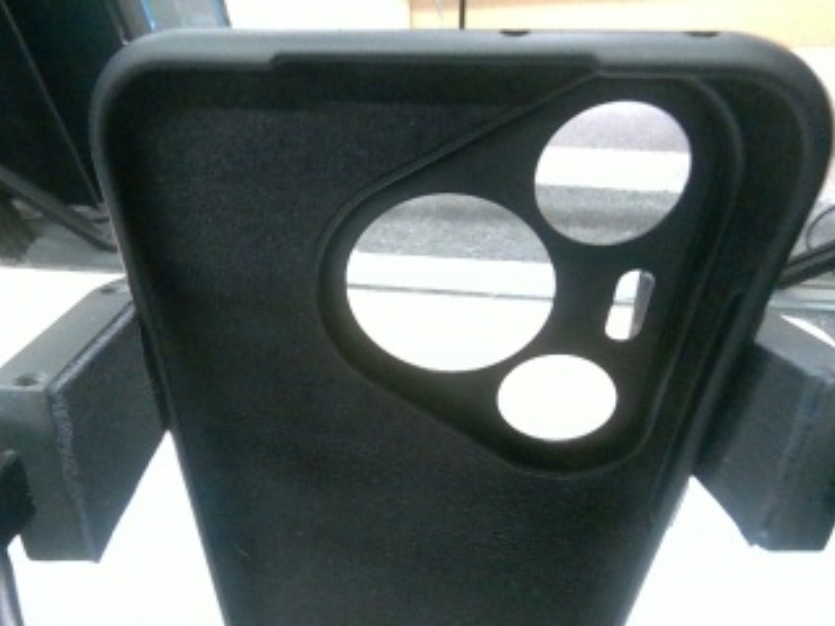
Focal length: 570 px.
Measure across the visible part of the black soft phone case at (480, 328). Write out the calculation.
True span ~ 8.2 cm
Opposite edges: (144, 328), (752, 328)
Apparent span = 752 - 144 = 608 px
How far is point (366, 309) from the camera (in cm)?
35.0
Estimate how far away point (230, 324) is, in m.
0.08
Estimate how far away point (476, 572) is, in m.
0.10
